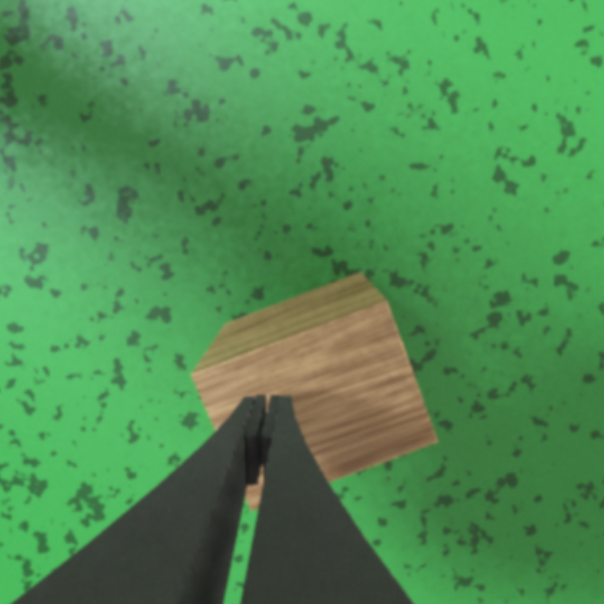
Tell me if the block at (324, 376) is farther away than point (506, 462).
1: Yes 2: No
2: No
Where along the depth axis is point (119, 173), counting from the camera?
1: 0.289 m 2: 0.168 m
2: 0.168 m
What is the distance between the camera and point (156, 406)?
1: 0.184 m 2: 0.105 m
1: 0.184 m
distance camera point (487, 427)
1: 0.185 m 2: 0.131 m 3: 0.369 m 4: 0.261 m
1: 0.185 m
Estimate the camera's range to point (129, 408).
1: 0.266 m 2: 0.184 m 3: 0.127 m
2: 0.184 m
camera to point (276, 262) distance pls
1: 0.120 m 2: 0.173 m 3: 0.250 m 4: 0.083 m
2: 0.173 m
